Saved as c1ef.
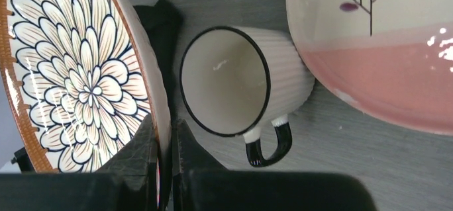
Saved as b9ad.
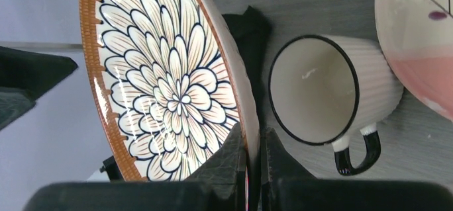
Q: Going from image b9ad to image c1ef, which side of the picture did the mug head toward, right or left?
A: left
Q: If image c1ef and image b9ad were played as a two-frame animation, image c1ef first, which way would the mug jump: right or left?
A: right
